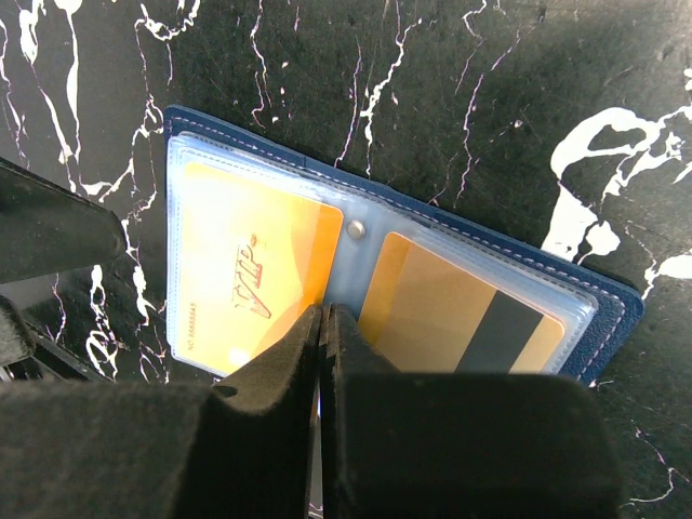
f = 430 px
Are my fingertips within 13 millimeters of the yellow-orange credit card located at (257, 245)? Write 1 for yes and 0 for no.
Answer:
0
